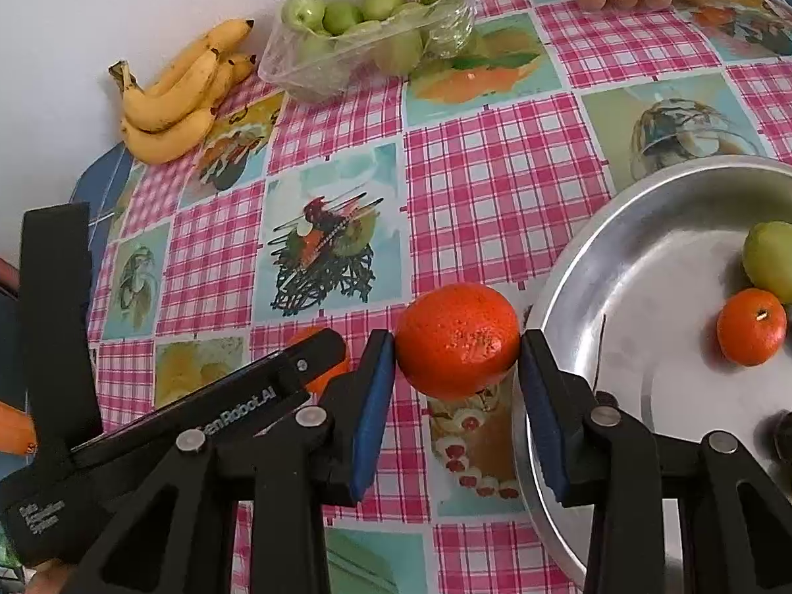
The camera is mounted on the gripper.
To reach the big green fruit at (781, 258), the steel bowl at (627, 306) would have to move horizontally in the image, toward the right.
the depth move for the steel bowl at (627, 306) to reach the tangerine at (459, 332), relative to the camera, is closer
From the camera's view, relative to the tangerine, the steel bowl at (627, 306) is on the right.
